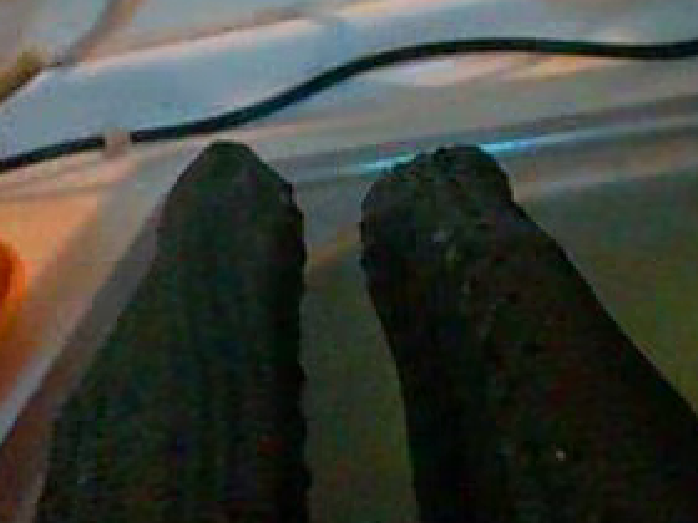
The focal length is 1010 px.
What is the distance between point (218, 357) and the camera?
0.068 metres

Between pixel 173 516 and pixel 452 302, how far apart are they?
27 millimetres

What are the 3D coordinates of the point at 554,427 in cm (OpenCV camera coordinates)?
(1.3, 1.0, 6.6)

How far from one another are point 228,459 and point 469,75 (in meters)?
0.328

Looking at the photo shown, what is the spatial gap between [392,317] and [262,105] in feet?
1.021

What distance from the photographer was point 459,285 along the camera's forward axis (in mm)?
76

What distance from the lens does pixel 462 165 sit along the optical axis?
9.9 cm

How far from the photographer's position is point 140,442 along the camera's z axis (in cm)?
6.3

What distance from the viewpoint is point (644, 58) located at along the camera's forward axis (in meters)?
0.355

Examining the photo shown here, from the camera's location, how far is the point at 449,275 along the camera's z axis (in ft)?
0.254

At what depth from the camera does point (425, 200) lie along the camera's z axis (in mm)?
91

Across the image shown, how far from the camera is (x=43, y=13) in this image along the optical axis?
1.330 feet

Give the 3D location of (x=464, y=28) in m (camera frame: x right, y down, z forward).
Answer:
(0.044, -0.088, 0.374)

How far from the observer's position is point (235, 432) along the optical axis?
63 millimetres

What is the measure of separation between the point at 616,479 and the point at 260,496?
2.1cm

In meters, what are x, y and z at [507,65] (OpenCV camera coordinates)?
(0.059, -0.073, 0.372)
